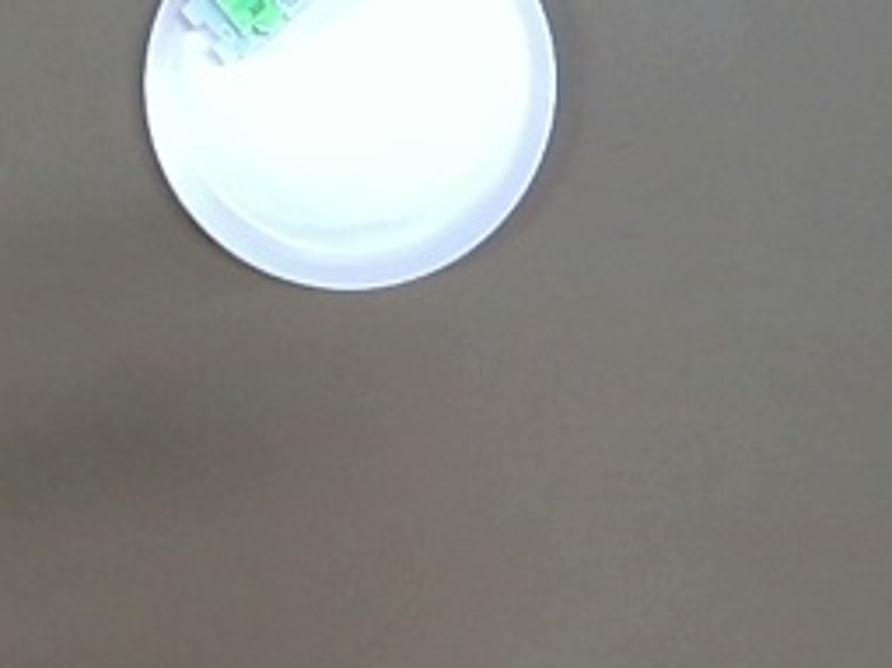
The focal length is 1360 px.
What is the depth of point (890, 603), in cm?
65.2
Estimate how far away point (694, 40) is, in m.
0.616
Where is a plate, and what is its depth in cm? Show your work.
Pixel: (365, 148)
Endpoints: (145, 83), (554, 83)
Size in pixels = 554 - 145 = 409 px
Actual size: about 18.4 cm
Depth = focal length * actual size / size in pixels = 1360 * 18.4 / 409 = 61.2 cm
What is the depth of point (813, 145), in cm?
62.1
